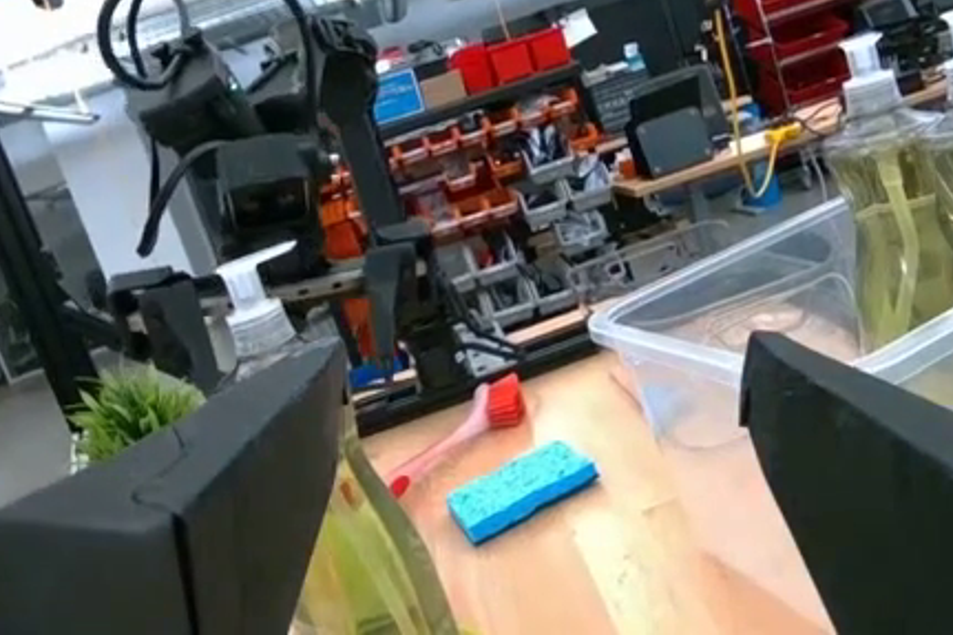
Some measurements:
If this photo were flipped horizontally, left to right, would the bottle seen at <874, 147> be on the right or left side of the blue sponge?
1: left
2: right
-> 1
Which of the bottle seen at <874, 147> or the blue sponge could be slid right, as the camera sees it, without getting any closer to the other?
1: the blue sponge
2: the bottle
-> 2
